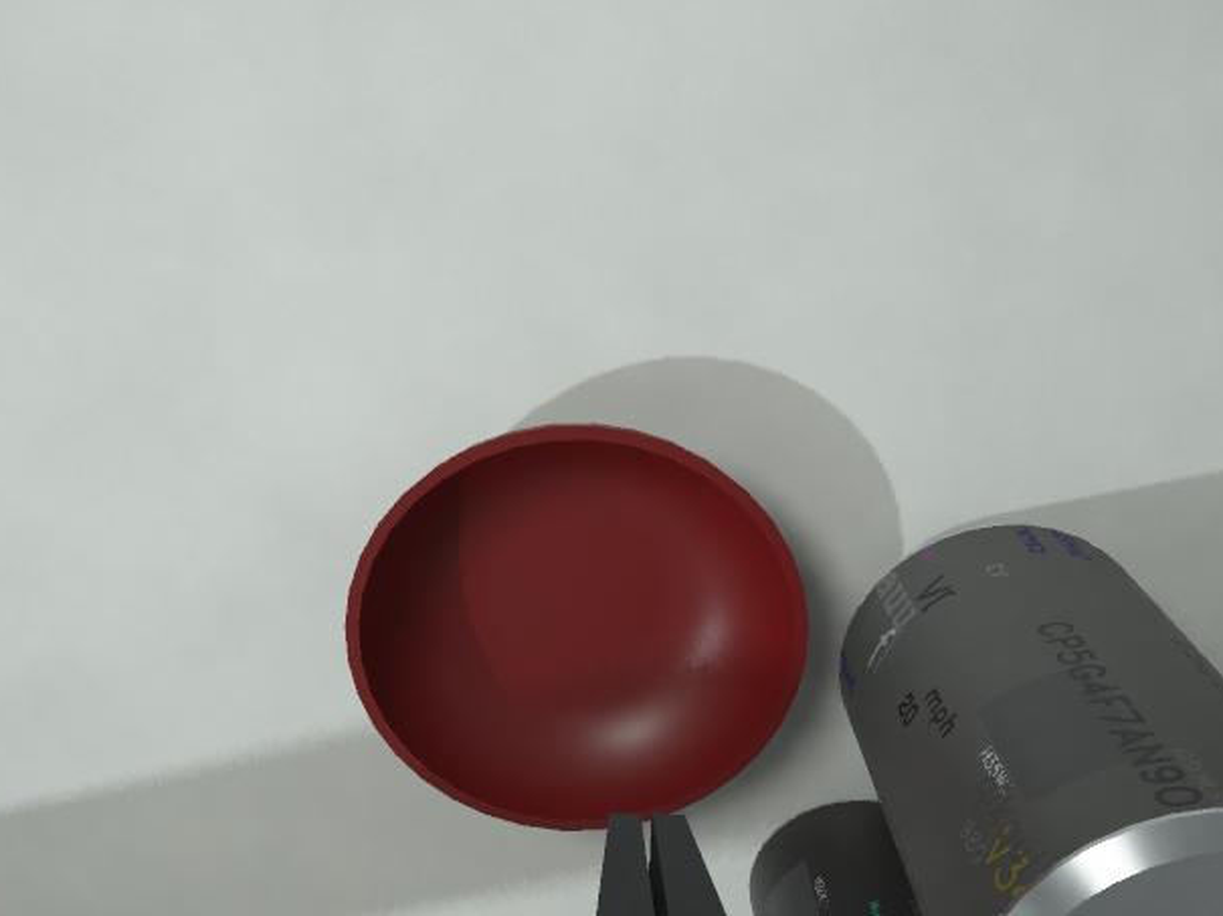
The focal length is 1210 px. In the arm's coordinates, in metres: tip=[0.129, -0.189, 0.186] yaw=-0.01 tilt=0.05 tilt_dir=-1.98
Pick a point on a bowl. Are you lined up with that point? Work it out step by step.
Bowl: at (577, 627)
Going straight down, the gripper lands at: (599, 332)
Offset right in the image ≈ -0.003 m
Offset up in the image ≈ -0.073 m
Image right, in the arm's axes = (cos(yaw), sin(yaw)) = (cos(-0.01), sin(-0.01)) = (1.000, -0.010)
Image up, in the arm's axes = (-sin(yaw), cos(yaw)) = (0.010, 1.000)
Move = offset right × image right + offset up × image up = -0.003 × (1.000, -0.010) + (-0.073) × (0.010, 1.000) = (-0.004, -0.073) m
New position = tip + move = (0.129, -0.189) + (-0.004, -0.073) = (0.125, -0.262) m
Length of the move = √((-0.004)² + (-0.073)²) = 0.073 m
Lined up (within 0.02 m)? 0.073 ≥ 0.02, so no
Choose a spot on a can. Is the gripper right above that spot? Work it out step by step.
Can: at (1080, 749)
Going straight down, the gripper lands at: (599, 332)
Offset right in the image ≈ 0.080 m
Offset up in the image ≈ -0.046 m
Image right, in the arm's axes = (cos(yaw), sin(yaw)) = (cos(-0.01), sin(-0.01)) = (1.000, -0.010)
Image up, in the arm's axes = (-sin(yaw), cos(yaw)) = (0.010, 1.000)
Move = offset right × image right + offset up × image up = 0.080 × (1.000, -0.010) + (-0.046) × (0.010, 1.000) = (0.080, -0.047) m
New position = tip + move = (0.129, -0.189) + (0.080, -0.047) = (0.209, -0.236) m
Length of the move = √(0.080² + (-0.047)²) = 0.093 m
Lined up (within 0.02 m)? 0.093 ≥ 0.02, so no
